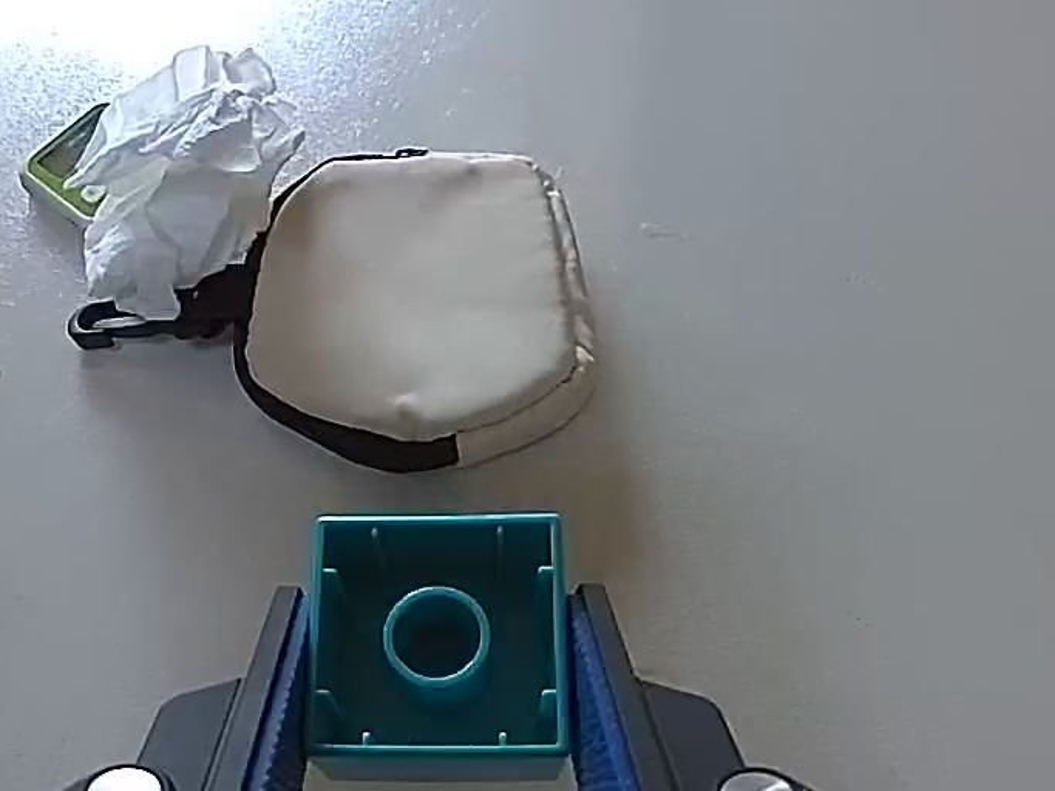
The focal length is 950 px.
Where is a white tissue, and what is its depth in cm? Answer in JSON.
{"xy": [221, 110], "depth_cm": 18.1}
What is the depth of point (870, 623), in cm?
17.4
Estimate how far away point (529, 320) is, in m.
0.20
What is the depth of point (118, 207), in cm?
21.0
